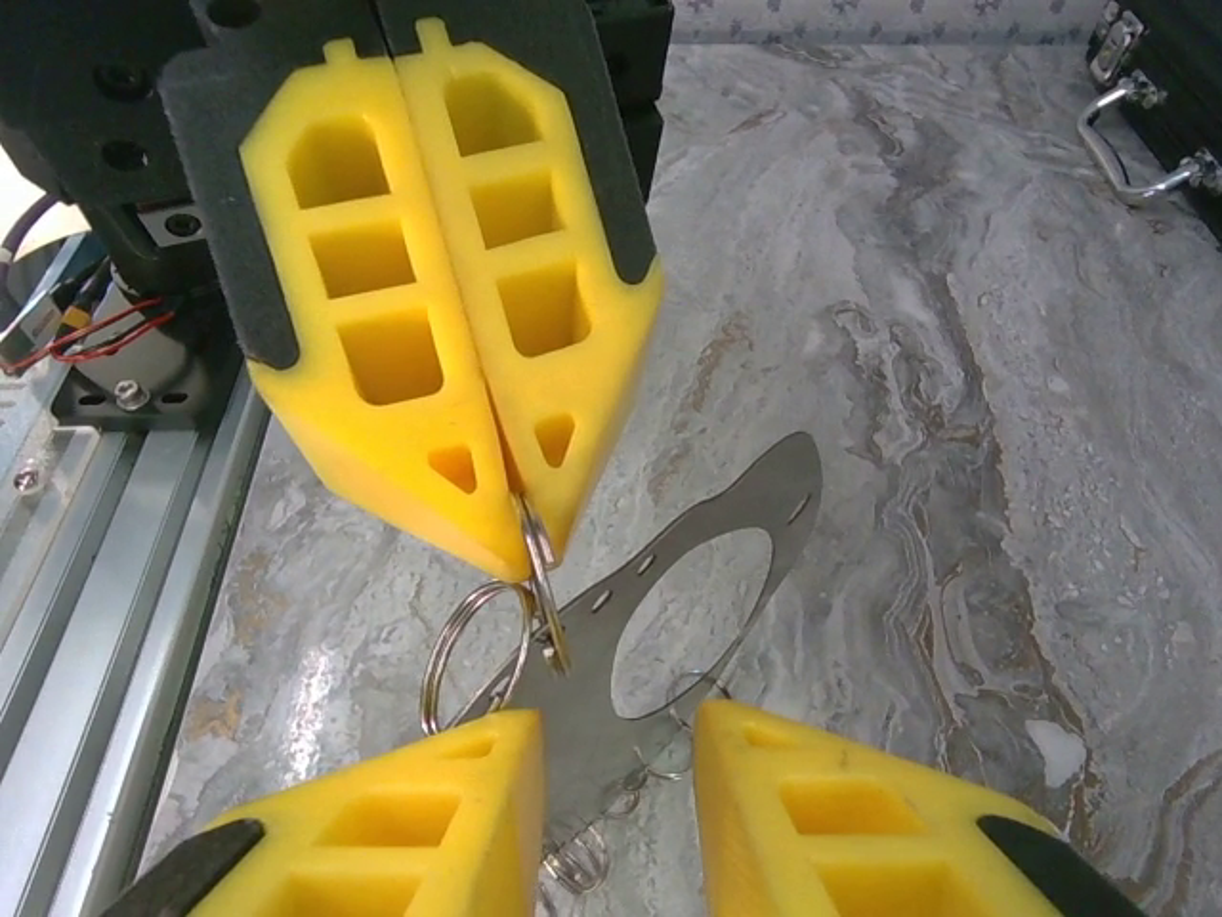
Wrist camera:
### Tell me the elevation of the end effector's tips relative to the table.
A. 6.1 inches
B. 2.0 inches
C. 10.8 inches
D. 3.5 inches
A. 6.1 inches

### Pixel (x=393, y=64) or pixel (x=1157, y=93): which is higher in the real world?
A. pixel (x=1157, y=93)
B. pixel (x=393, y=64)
B. pixel (x=393, y=64)

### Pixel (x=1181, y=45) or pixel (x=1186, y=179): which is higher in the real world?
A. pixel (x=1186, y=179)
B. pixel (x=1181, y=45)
B. pixel (x=1181, y=45)

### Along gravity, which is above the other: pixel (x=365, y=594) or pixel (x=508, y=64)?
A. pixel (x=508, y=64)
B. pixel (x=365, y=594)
A. pixel (x=508, y=64)

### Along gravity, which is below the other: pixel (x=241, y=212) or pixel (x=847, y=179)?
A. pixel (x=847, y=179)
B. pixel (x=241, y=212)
A. pixel (x=847, y=179)

